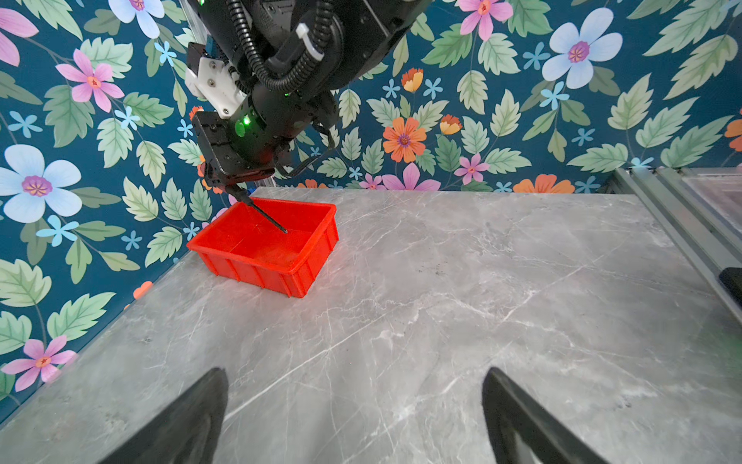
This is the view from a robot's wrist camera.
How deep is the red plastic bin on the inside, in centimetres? About 6.1 centimeters
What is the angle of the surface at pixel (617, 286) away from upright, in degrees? About 90°
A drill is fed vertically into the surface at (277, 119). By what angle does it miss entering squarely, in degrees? About 61°
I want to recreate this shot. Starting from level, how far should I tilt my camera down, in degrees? About 37°
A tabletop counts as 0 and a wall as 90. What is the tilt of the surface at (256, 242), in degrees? About 0°
